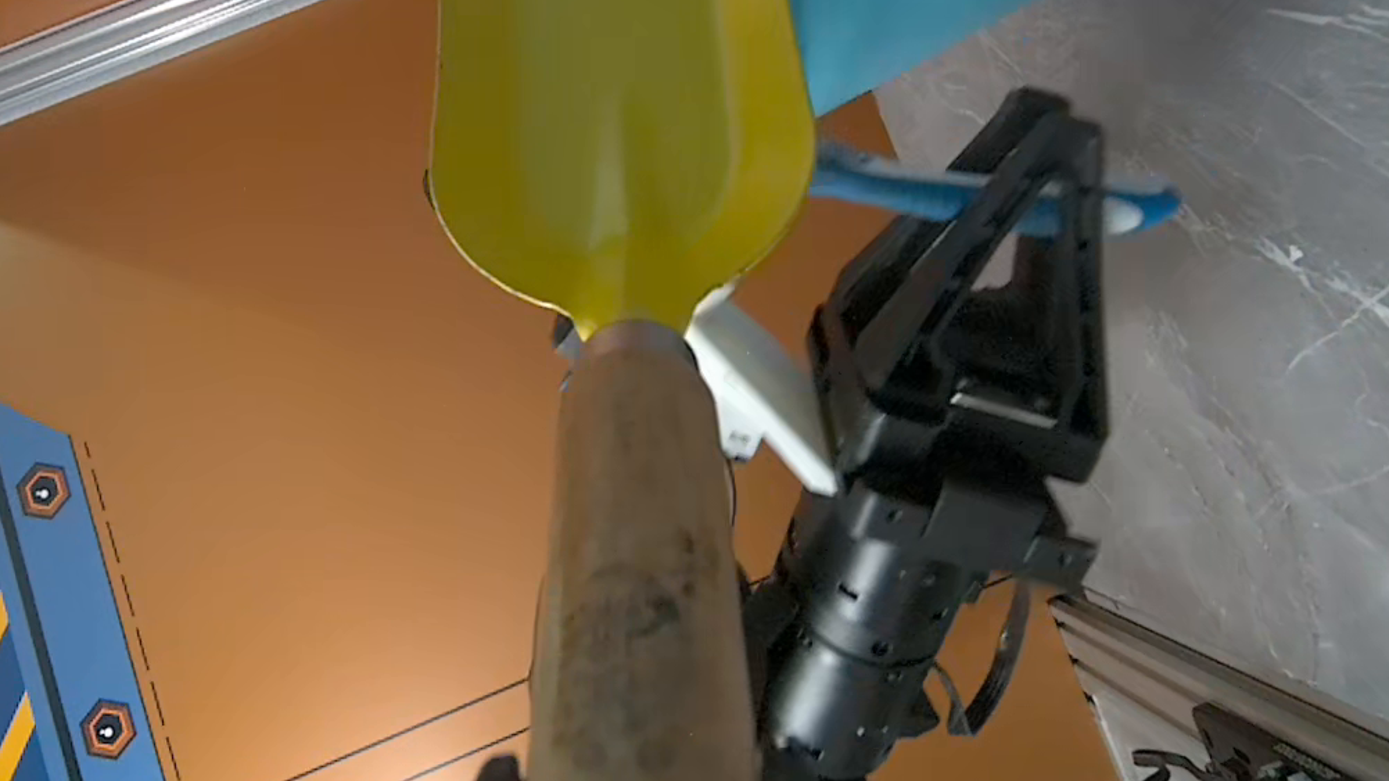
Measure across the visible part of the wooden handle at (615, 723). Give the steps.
Actual size ≈ 1.8 cm
Opposite edges: (533, 723), (750, 723)
Size in the image = 750 - 533 = 217 px
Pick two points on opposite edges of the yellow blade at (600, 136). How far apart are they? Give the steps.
Actual size ≈ 5.7 cm
Opposite edges: (433, 156), (810, 113)
Size in the image = √((810 - 433)² + (156 - 113)²) = 379 px
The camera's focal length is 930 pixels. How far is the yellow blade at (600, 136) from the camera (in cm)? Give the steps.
Depth = focal length × actual size / size in the image = 930 × 5.7 / 379 = 14.0 cm
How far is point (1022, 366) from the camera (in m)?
0.252
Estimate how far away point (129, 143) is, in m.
0.859
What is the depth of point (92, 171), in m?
0.856
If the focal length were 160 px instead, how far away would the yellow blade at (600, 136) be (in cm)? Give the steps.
Depth = focal length × actual size / size in the image = 160 × 5.7 / 379 = 2.4 cm
